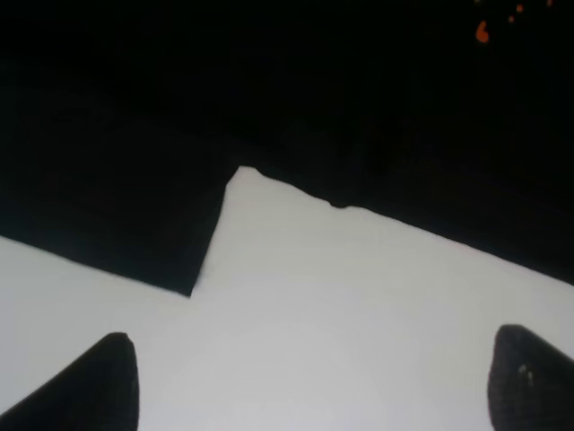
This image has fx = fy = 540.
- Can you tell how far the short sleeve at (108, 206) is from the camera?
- 29.9 cm
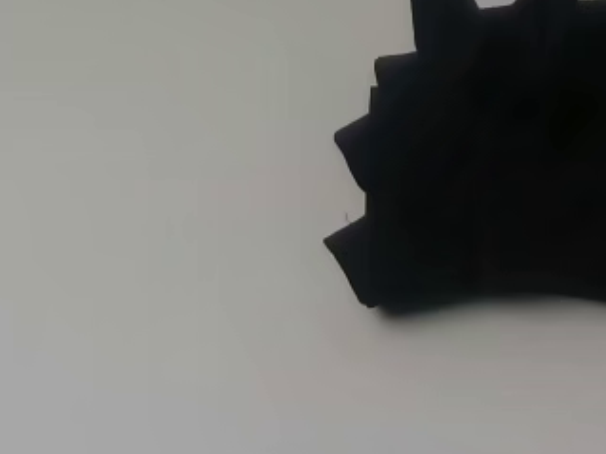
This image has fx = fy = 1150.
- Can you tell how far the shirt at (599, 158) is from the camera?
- 49.2 cm
